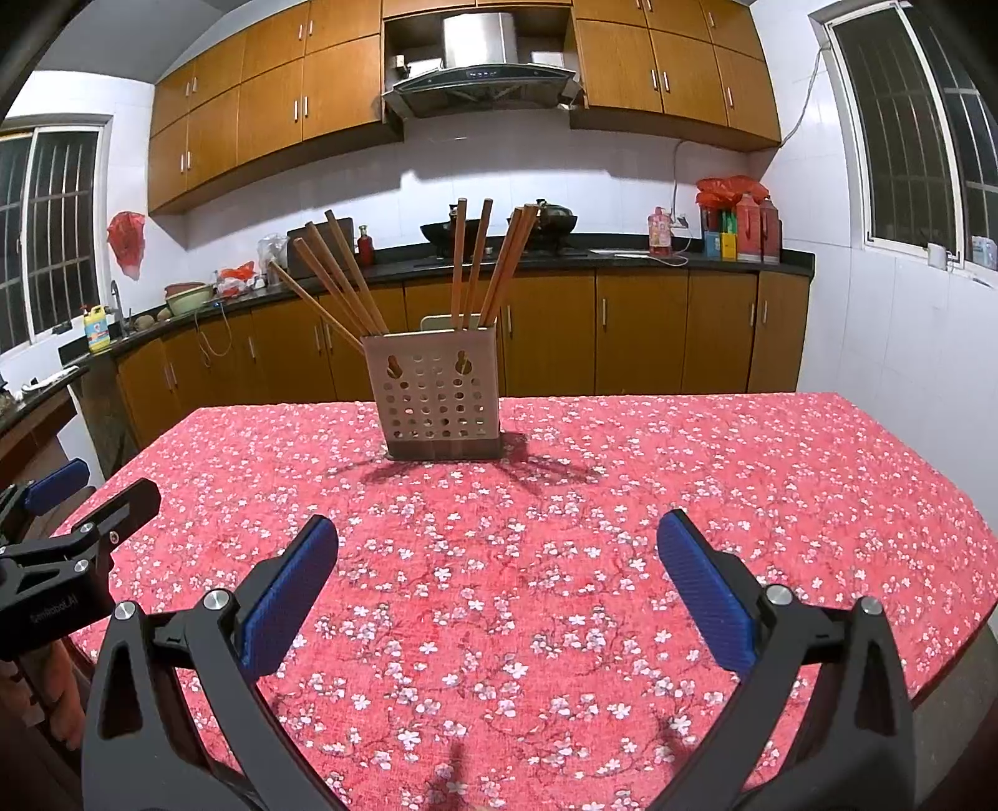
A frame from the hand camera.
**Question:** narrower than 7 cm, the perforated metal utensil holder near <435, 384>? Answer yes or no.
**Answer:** no

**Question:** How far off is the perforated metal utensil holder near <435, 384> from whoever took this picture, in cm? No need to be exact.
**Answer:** approx. 38 cm

